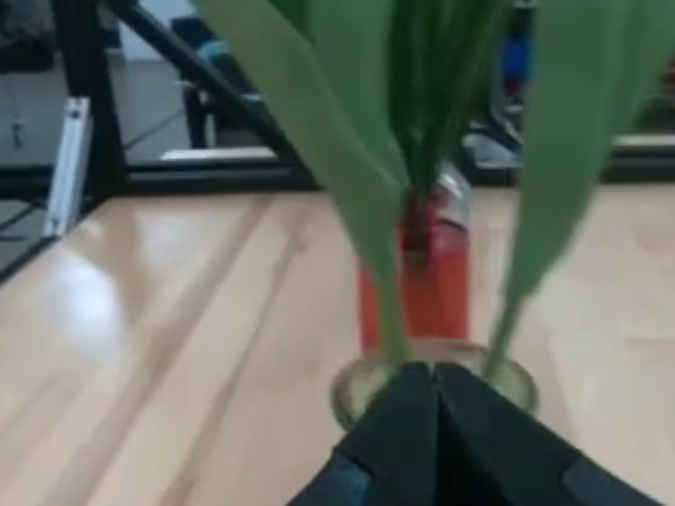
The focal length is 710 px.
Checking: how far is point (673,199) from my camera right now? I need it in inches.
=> The range from the camera to point (673,199) is 25.3 in.
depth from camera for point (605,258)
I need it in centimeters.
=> Looking through the camera, point (605,258) is about 54.0 cm away.
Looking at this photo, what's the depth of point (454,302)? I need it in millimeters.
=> Along the camera's viewing axis, point (454,302) is 317 mm out.
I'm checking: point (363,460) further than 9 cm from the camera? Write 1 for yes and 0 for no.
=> 0
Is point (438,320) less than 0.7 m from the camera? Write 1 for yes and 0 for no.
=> 1
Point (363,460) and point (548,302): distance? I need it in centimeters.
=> Going straight from point (363,460) to point (548,302) covers 43.9 cm.
